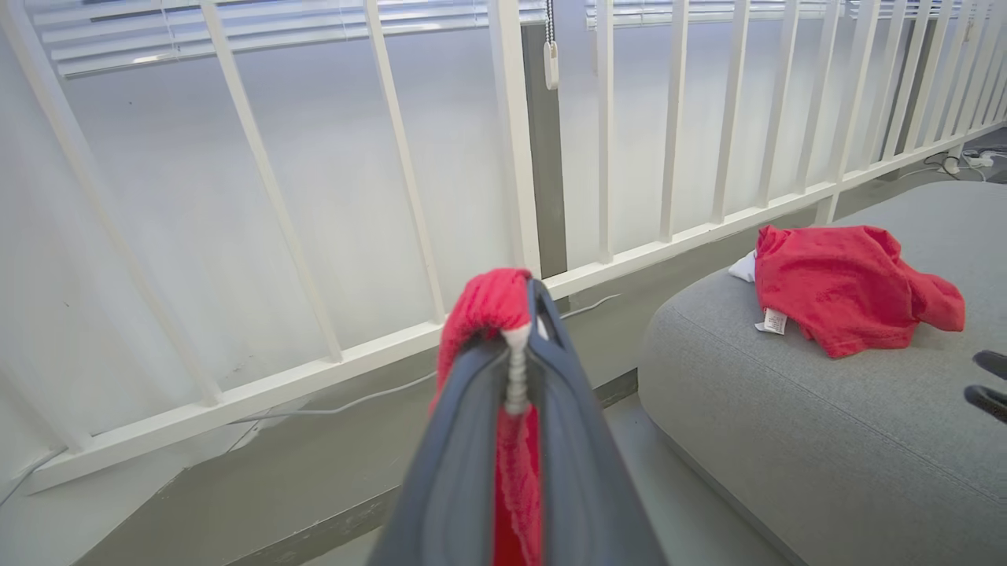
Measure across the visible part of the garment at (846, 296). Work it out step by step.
Actual size ≈ 15.5 cm
Edge pixels: (846, 356), (847, 226)
Size in the image = √((847 - 846)² + (356 - 226)²) = 130 px
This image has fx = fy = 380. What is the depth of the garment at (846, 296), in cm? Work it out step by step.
Depth = focal length × actual size / size in the image = 380 × 15.5 / 130 = 45.3 cm
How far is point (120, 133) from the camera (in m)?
0.589
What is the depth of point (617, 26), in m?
0.793
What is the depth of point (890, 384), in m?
0.390
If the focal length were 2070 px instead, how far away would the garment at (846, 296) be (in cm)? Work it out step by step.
Depth = focal length × actual size / size in the image = 2070 × 15.5 / 130 = 246.8 cm
